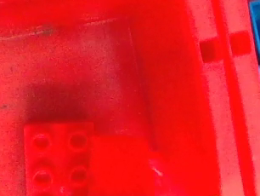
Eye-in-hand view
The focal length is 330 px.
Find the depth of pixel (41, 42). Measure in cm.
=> 16.5 centimeters.
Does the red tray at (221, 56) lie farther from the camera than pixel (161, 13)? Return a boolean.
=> False
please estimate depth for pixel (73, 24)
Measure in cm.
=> 16.3 centimeters.
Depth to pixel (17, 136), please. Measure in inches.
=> 6.5 inches.
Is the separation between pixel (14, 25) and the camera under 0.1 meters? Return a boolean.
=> False
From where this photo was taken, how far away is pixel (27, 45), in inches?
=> 6.4 inches.
